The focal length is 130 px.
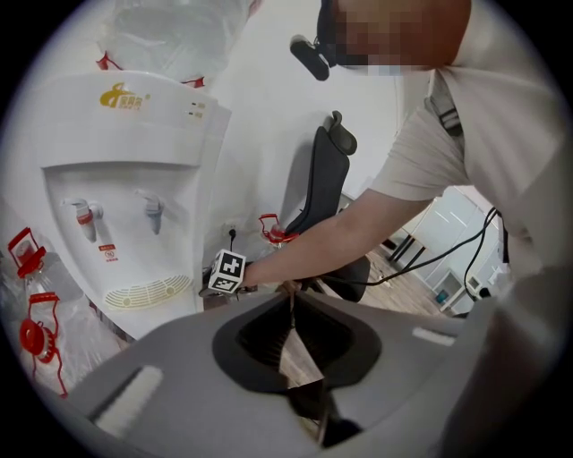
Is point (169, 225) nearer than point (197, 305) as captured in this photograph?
Yes

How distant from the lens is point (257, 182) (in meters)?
0.61

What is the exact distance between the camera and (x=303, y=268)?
0.28 meters

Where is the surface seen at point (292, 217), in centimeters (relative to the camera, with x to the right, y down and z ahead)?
(3.1, -7.4, 97.1)

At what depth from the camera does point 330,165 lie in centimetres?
71.0

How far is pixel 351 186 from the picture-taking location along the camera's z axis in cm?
130.2

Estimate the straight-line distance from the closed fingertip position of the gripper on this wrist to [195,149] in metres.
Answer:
0.22

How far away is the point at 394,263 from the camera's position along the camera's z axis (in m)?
2.40

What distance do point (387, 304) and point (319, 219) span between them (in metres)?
1.42

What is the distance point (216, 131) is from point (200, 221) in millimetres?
165

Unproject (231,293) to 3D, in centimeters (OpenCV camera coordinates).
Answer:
(-15.4, 18.0, 33.1)

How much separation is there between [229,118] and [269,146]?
1.380ft

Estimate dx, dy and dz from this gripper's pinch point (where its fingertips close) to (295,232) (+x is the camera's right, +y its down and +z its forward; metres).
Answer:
(0.028, -0.032, 0.592)

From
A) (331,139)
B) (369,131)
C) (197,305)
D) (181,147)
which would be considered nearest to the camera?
(181,147)

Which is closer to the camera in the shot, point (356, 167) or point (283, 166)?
point (283, 166)

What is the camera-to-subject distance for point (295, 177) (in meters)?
0.76

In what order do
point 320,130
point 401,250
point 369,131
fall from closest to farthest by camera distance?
point 320,130, point 369,131, point 401,250

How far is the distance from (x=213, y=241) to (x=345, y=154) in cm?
96.6

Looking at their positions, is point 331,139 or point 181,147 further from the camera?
point 331,139

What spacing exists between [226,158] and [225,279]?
0.42 m

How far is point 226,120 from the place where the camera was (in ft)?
0.51

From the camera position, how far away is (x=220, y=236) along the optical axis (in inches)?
25.91

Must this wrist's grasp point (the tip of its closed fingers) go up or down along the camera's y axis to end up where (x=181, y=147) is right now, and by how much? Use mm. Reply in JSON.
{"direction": "up", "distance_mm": 162}

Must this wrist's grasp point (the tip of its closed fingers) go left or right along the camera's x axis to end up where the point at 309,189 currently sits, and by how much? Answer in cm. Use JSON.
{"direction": "right", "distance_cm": 9.8}

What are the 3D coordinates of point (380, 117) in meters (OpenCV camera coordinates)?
(0.902, -1.076, 0.932)

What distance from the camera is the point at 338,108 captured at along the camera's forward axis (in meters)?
0.61

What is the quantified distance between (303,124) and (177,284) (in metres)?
0.79
